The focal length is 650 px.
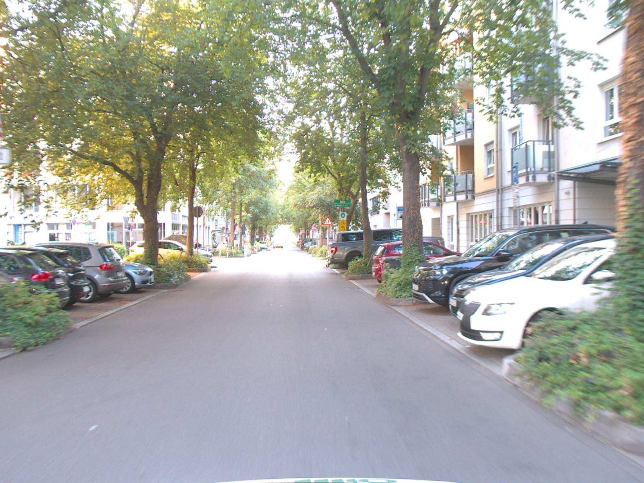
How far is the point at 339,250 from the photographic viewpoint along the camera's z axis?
31.6 metres

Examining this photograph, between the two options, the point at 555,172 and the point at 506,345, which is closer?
the point at 506,345

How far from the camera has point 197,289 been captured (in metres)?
22.1

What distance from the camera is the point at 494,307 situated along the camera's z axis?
28.6 feet

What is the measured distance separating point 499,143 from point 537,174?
6.20 m

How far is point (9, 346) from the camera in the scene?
9431 mm

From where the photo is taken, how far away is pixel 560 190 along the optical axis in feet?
71.8

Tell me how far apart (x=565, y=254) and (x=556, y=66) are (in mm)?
2670

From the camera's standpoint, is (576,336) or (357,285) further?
(357,285)

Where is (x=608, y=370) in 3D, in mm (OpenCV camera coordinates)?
(2411, 1032, 5508)

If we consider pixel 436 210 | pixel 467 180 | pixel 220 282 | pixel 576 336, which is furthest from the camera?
pixel 436 210

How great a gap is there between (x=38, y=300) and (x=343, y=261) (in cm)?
2143

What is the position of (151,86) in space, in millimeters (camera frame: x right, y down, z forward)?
(-4984, -4322, 18938)

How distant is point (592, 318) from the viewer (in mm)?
7059

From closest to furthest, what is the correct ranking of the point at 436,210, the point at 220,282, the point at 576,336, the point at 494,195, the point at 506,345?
the point at 576,336
the point at 506,345
the point at 220,282
the point at 494,195
the point at 436,210

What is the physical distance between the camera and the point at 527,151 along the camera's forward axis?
22.4 m

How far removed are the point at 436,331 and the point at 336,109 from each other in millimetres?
19893

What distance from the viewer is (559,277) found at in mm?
8764

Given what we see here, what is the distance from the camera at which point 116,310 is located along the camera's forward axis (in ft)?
50.2

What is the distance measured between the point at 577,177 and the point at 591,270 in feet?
41.5

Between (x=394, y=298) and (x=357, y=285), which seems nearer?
(x=394, y=298)

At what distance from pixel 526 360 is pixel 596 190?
14.9 meters

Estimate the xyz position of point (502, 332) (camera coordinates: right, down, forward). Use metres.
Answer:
(2.37, 1.14, 8.58)
